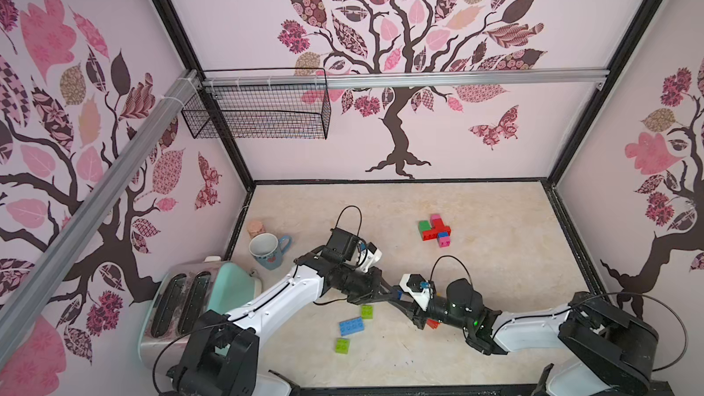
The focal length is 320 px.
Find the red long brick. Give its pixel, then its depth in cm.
(427, 235), 106.1 cm
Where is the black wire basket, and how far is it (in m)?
(247, 99), 0.940 m
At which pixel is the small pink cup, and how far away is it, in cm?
(255, 228), 95.6 cm
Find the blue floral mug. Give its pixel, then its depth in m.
(266, 249), 0.979 m
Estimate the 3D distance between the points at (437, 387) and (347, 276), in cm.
36.5
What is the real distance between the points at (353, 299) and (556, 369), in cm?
44.7
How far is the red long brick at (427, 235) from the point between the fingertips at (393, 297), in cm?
31.6
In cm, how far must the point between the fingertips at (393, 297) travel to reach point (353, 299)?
10.5
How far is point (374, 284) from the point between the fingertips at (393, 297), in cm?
10.7
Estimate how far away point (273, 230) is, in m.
1.094
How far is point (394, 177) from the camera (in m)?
1.252
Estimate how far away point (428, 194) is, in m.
1.203
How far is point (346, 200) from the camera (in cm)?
118.0
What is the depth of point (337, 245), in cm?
69.1
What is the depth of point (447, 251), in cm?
103.6
